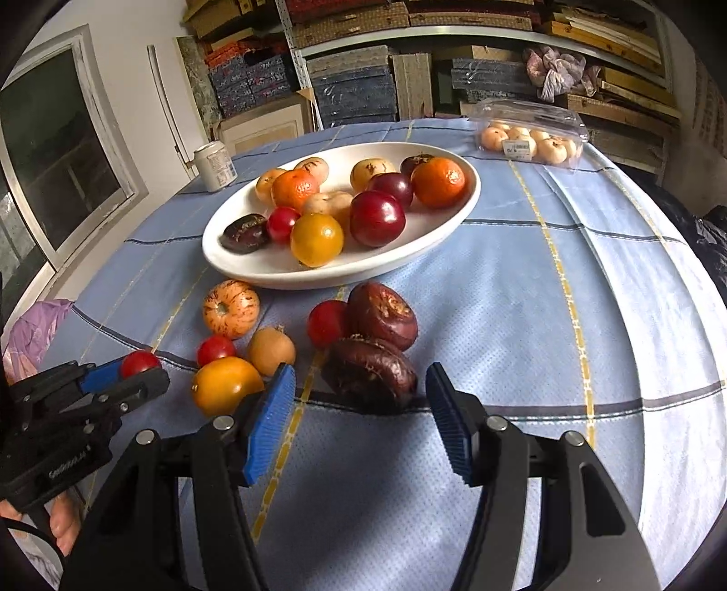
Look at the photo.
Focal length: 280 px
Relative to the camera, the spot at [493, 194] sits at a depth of 0.247 metres.
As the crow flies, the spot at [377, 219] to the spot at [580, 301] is 0.149 metres.
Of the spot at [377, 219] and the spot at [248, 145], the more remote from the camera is the spot at [248, 145].
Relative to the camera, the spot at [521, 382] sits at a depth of 0.122 metres.
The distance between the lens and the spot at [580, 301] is 0.142 metres.
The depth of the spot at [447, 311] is 0.163 metres.
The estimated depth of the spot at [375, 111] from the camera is 1.116 metres.
